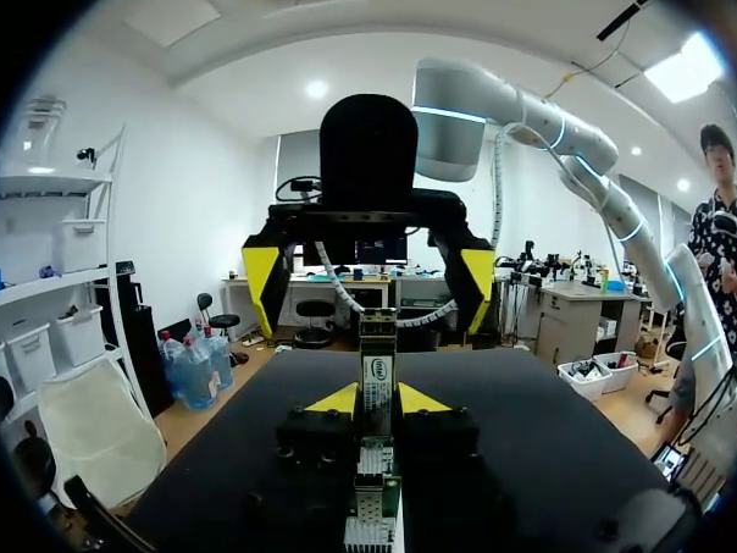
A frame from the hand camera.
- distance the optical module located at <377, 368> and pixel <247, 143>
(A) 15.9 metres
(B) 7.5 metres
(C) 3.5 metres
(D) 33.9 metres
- (C)
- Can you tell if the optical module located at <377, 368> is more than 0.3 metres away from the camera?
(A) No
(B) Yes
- (A)
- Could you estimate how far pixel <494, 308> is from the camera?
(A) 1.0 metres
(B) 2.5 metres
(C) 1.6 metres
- (B)
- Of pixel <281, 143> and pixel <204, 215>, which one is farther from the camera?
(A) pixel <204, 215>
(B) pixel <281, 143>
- (B)
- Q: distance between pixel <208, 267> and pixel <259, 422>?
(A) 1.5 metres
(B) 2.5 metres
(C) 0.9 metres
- (B)
